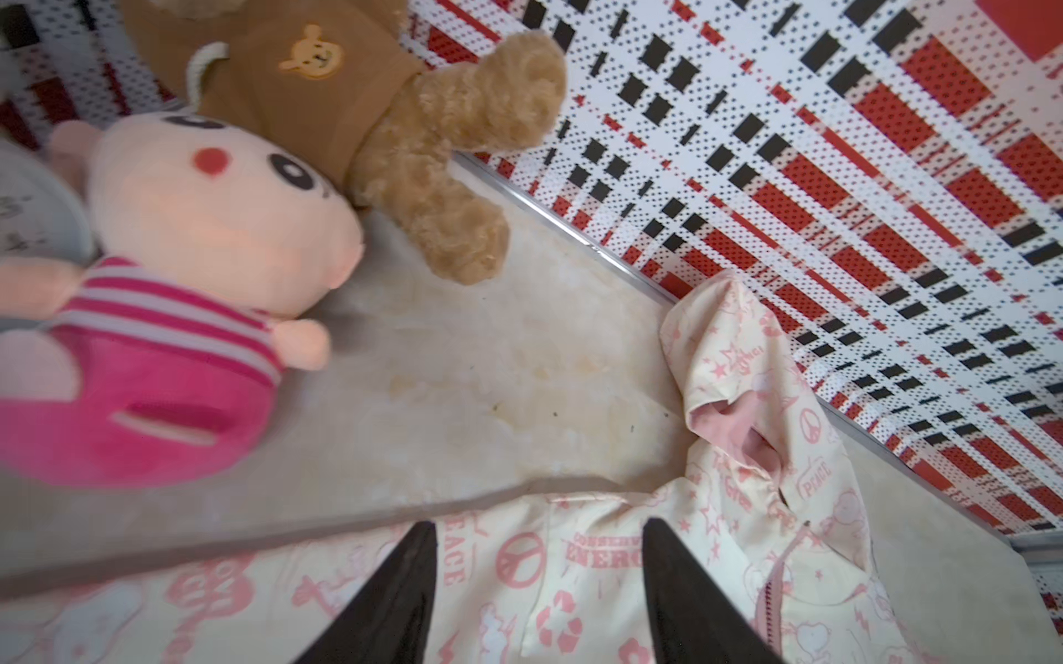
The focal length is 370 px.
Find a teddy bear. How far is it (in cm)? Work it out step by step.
Location: (138, 385)
Edges: (104, 486), (225, 124)
Size in the image = √((225 - 104)² + (486 - 124)²) = 382 px
Real size ≈ 15.9 cm
Distance = focal length · real size / size in the image = 370 · 15.9 / 382 = 15.4 cm
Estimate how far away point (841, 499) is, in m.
0.349
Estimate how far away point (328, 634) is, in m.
0.061
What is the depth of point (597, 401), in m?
0.332
